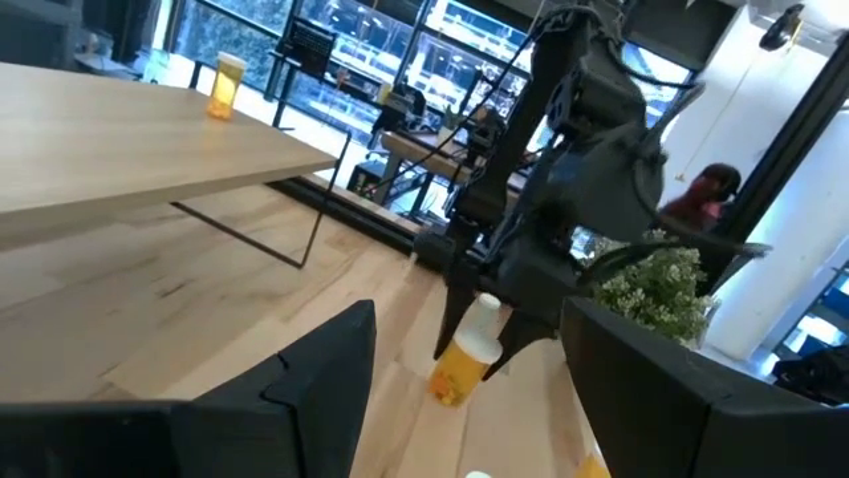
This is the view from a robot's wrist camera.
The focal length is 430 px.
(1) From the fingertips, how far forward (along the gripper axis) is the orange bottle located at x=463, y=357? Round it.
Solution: 22cm in the pointing direction.
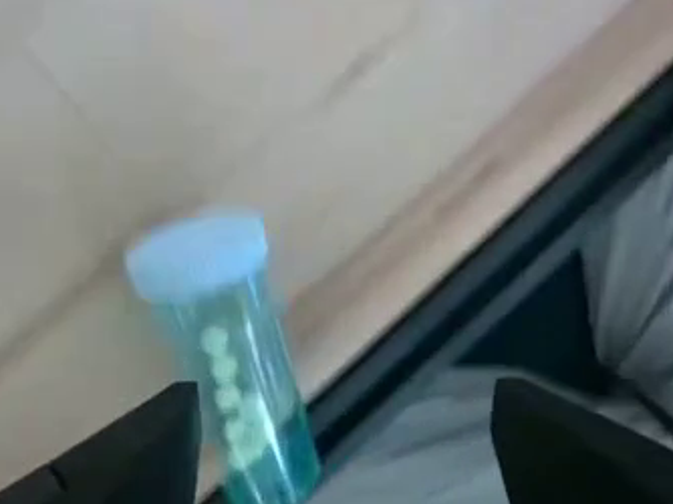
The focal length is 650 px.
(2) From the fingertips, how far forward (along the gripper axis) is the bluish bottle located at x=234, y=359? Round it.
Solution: 3cm in the pointing direction.
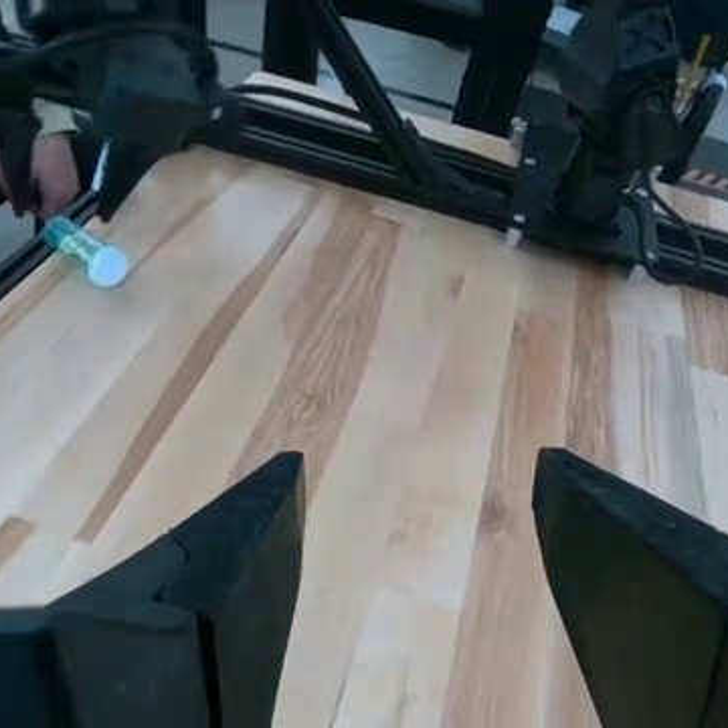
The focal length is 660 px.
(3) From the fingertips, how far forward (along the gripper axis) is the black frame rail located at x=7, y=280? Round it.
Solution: 32cm in the pointing direction.
